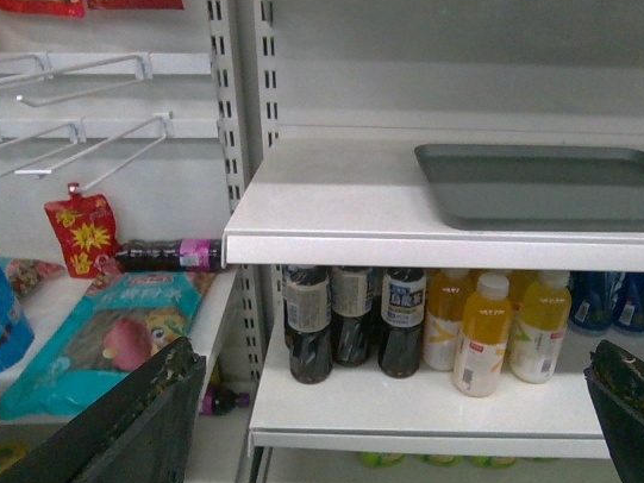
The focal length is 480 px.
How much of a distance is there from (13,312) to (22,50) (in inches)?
15.11

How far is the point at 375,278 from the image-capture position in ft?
2.297

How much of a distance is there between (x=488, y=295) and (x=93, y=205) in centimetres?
65.7

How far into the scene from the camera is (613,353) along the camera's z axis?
89 mm

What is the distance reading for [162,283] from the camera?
80.6 centimetres

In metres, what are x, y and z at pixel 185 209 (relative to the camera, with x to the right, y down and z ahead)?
(-0.243, -0.056, 0.879)

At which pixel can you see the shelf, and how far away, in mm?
(333, 198), 577 mm

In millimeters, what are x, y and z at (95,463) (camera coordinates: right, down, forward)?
(-32, 31, 69)

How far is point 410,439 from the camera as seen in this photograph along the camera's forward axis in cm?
62.8

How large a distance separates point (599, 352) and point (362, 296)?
585 millimetres

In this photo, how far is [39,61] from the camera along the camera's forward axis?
738 millimetres

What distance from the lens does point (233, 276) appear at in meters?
0.877

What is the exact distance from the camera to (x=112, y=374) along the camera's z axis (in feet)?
1.984

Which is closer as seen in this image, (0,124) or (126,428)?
(126,428)

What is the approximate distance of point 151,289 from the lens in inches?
30.72

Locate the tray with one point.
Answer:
(570, 186)

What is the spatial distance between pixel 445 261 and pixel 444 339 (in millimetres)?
244

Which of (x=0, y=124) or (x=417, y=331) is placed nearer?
(x=417, y=331)

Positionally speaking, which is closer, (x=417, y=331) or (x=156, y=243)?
(x=417, y=331)
